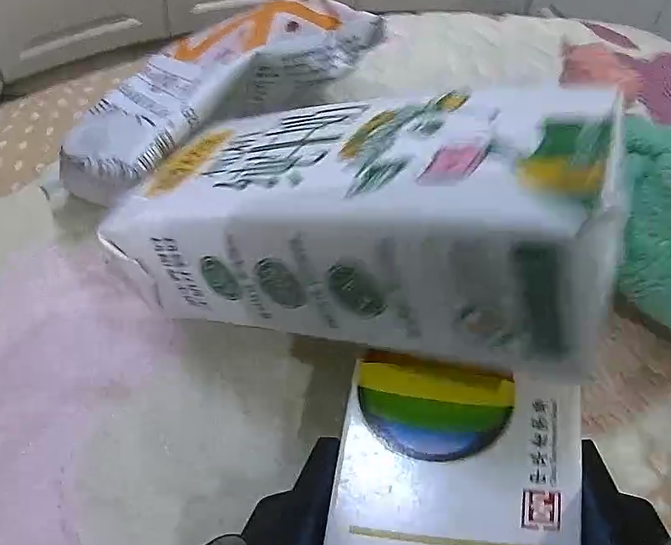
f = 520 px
Let me know the depth of the spot at <172, 193>. I need it in centimeters. Roughly is fine.
About 12 centimetres from the camera.
Need depth of the spot at <571, 16> from the camera. I need it in centimeters. Roughly is fine.
Roughly 103 centimetres from the viewpoint.
Which one is deeper in the image, the spot at <60, 112> or the spot at <536, 50>?
The spot at <536, 50>, by depth.
What's the range from the camera to the spot at <218, 234>? I need it in centimeters. Roughly is fine.
It's about 10 centimetres away.
